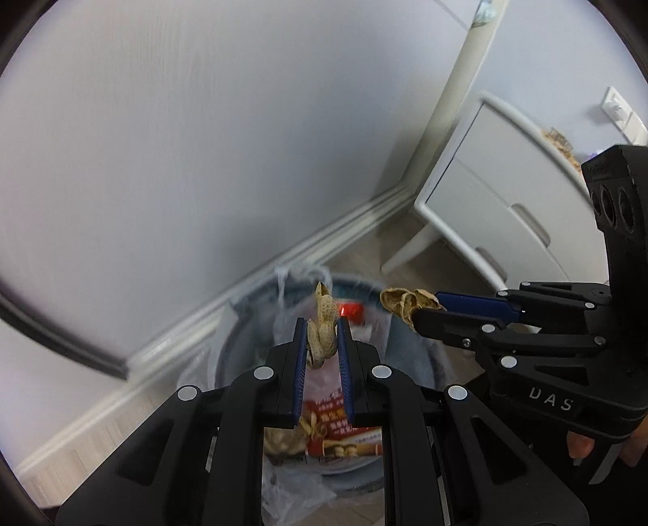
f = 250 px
What's the distance from my viewpoint to the point at 413,214?

From the viewpoint of this photo, the point at 413,214 is 86.6cm away.

What's the distance from my viewpoint to the white cabinet at pixel 485,194?

From the viewpoint of this photo, the white cabinet at pixel 485,194 is 34.9cm away.

What's the distance from my viewpoint to the white baseboard at pixel 173,341?

From the viewpoint of this photo, the white baseboard at pixel 173,341 is 40.2cm away.

What's the distance from my viewpoint to the point at 239,344?

From the viewpoint of this photo, the point at 239,344 is 24.4cm away.

What's the distance from my viewpoint to the point at 377,444?

From the viewpoint of this photo, the point at 377,444 is 19.8cm away.

What's the distance from my viewpoint to the point at 401,137?

From the viewpoint of this photo, the point at 401,137 is 52.7cm away.

Kindly provide the distance between the white cabinet at pixel 485,194 and the white baseboard at pixel 173,341.

The white baseboard at pixel 173,341 lies at a distance from the white cabinet at pixel 485,194 of about 62.8cm.

